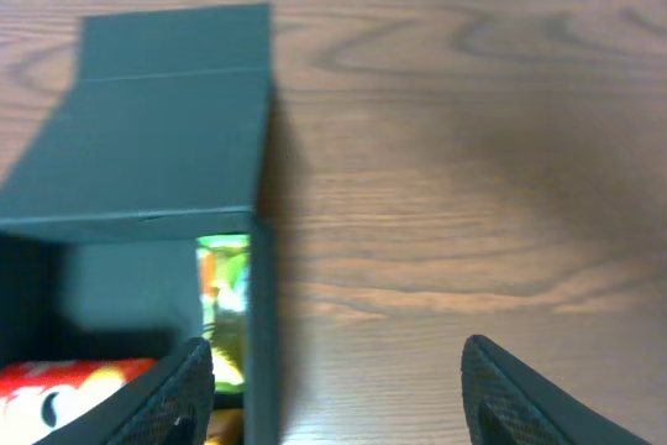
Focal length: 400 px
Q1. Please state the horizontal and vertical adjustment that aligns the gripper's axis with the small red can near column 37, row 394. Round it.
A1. left by 20 centimeters; down by 15 centimeters

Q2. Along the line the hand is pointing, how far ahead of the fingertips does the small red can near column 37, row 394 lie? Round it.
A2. 12 centimeters

